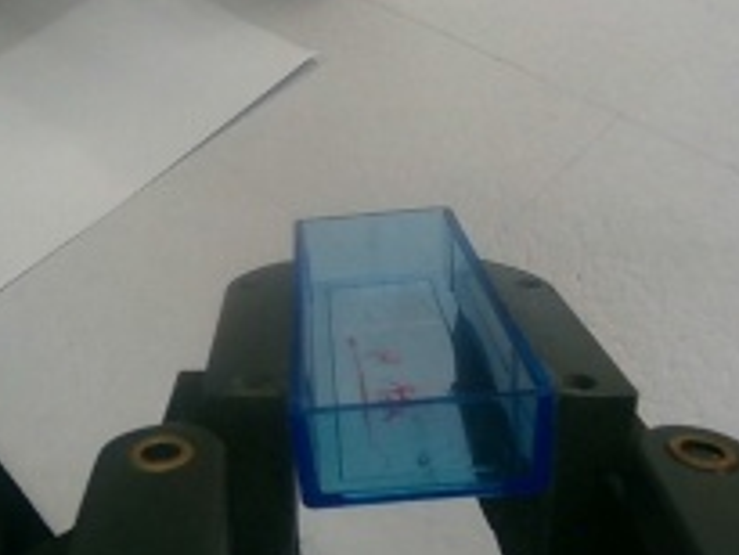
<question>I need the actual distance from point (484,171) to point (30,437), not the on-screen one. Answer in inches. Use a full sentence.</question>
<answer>distance from point (484,171) to point (30,437) is roughly 6.0 inches</answer>
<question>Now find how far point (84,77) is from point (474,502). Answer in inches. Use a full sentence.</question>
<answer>distance from point (474,502) to point (84,77) is roughly 8.4 inches</answer>
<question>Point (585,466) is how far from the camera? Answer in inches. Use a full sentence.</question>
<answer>From where the picture was taken, point (585,466) is about 3.0 inches away.</answer>
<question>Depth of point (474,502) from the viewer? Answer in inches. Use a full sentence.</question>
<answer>The estimated depth of point (474,502) from the camera is 7.2 inches.</answer>
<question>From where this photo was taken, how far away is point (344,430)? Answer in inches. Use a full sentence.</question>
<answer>Point (344,430) is at a depth of 3.0 inches.</answer>
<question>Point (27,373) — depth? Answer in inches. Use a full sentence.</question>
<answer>From the viewpoint of this photo, point (27,373) is 8.5 inches away.</answer>
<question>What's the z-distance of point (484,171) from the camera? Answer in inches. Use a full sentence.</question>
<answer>Point (484,171) has a depth from the camera of 9.5 inches.</answer>
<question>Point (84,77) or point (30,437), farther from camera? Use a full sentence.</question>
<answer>Given point (84,77) and point (30,437), the farther one from the lens is point (84,77).</answer>
